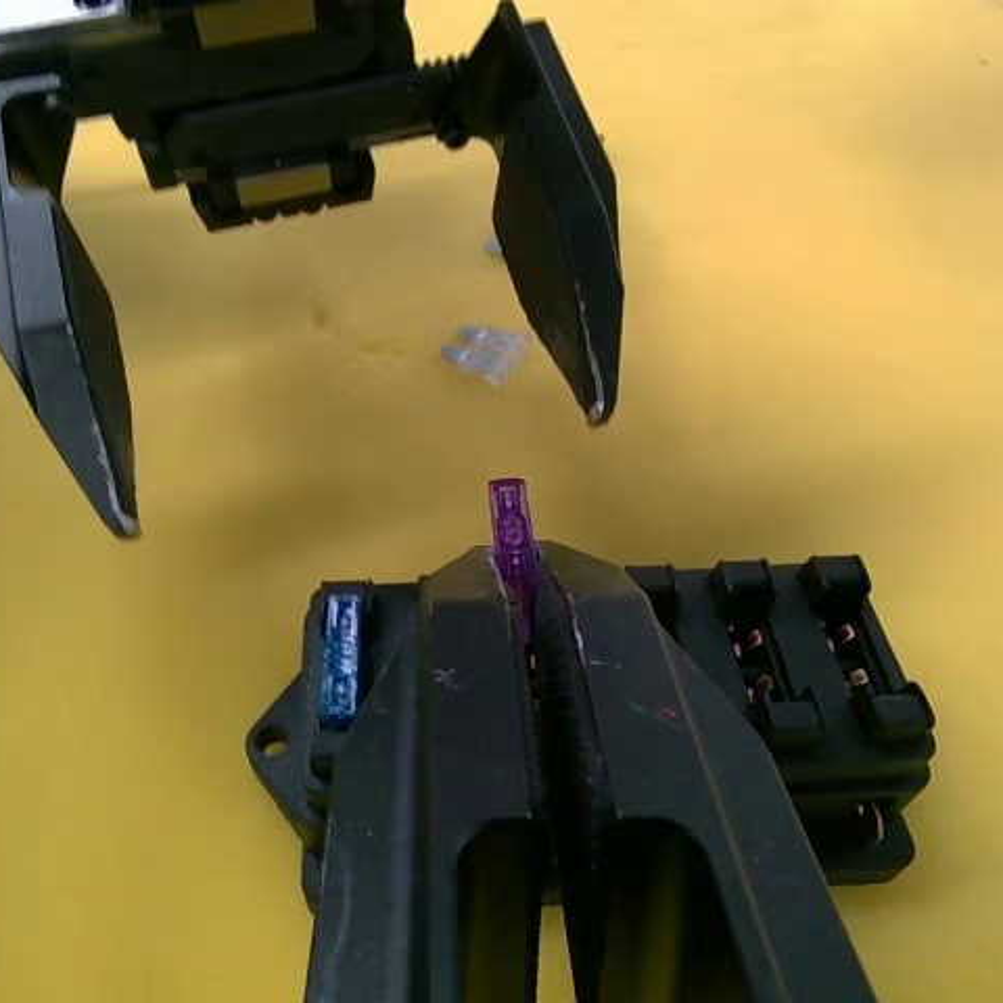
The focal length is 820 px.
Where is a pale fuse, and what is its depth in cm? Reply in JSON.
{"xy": [487, 354], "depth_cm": 19.5}
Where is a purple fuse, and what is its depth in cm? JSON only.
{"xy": [508, 525], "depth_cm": 10.6}
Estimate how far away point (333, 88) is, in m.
0.15
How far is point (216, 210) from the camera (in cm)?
16.3
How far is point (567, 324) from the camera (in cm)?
13.9
